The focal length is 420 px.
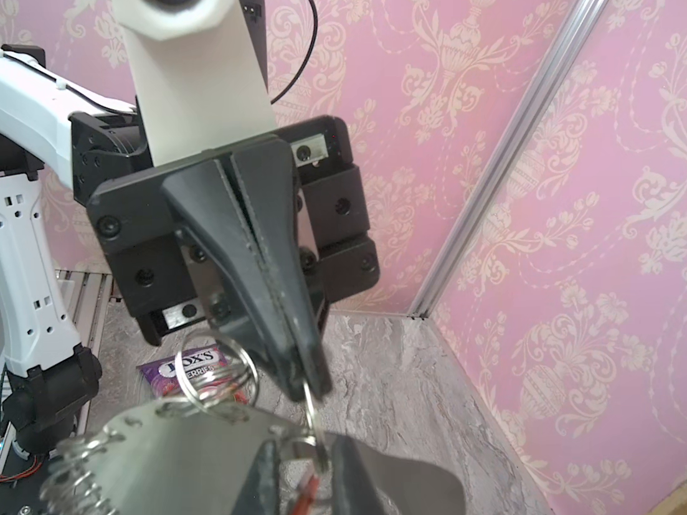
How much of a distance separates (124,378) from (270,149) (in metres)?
0.62

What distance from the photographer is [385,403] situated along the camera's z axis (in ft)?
2.64

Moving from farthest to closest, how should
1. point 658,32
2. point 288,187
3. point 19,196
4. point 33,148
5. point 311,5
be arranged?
point 658,32 → point 311,5 → point 19,196 → point 33,148 → point 288,187

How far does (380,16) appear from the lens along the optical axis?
0.67 meters

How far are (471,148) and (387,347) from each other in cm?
42.8

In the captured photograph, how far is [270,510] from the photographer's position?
74 mm

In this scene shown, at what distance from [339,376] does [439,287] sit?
37.8 centimetres

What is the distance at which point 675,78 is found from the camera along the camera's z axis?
2.167 ft

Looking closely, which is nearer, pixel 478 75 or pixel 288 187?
pixel 288 187

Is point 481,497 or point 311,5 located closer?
point 311,5

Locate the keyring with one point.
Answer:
[253,380]

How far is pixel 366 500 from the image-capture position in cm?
7.8

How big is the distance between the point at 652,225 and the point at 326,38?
0.57m

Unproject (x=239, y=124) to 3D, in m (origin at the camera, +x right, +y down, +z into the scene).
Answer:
(-0.042, -0.049, 0.160)

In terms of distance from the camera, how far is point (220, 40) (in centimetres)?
13.8

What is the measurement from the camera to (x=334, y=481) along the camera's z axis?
3.34 inches

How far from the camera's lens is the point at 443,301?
1068mm

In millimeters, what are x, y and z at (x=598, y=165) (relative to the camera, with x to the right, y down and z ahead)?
(431, -151, 755)
